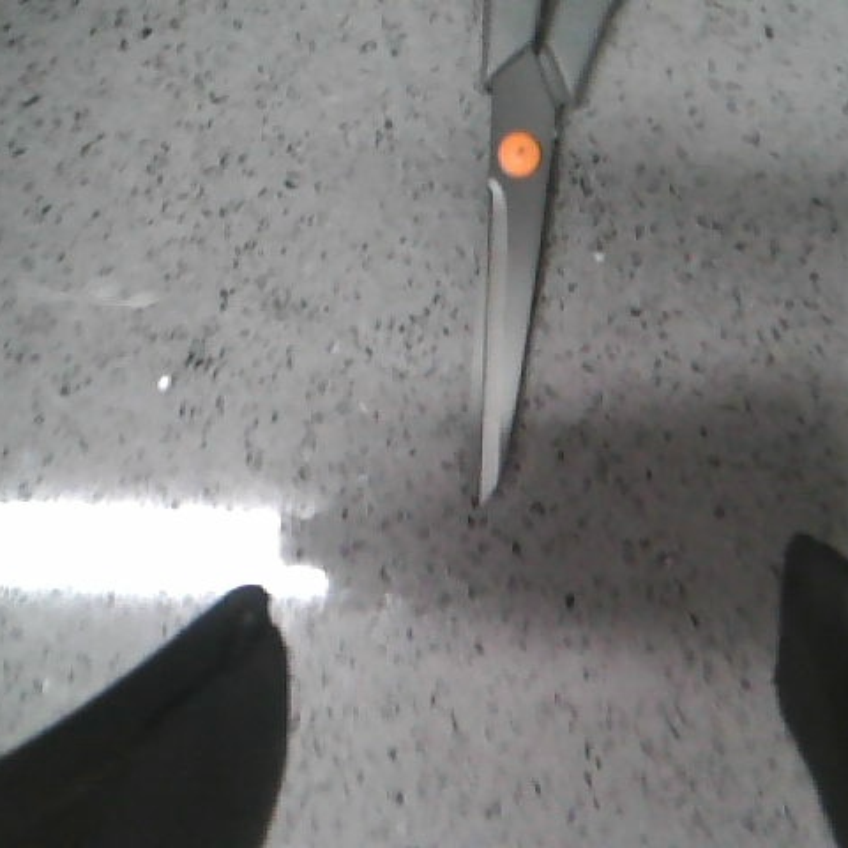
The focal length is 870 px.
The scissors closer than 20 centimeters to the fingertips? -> yes
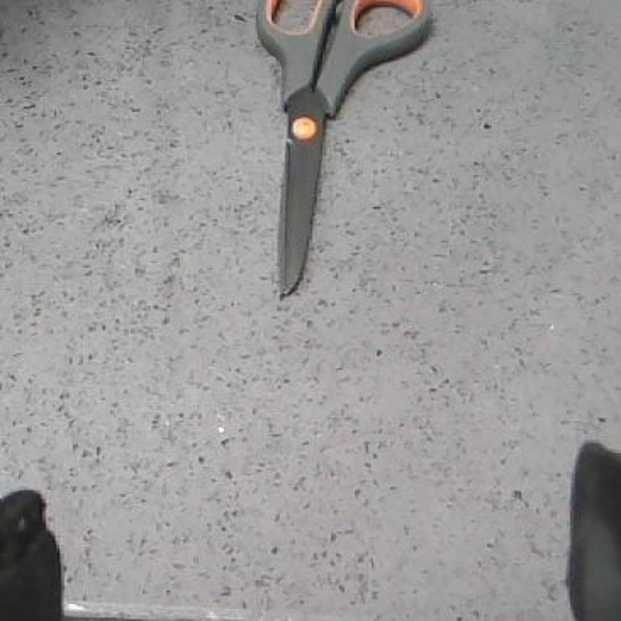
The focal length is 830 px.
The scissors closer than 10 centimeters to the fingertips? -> no
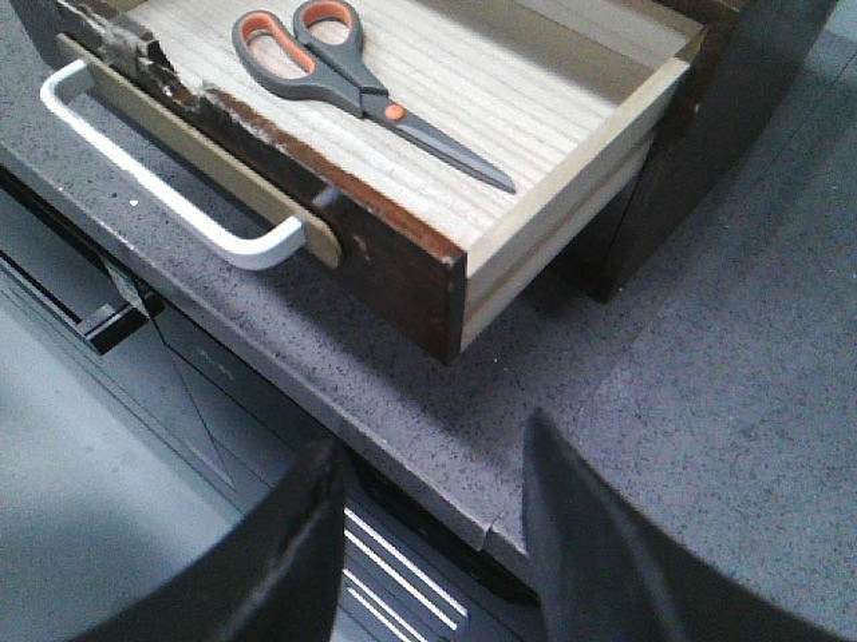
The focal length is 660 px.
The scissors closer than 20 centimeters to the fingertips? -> no
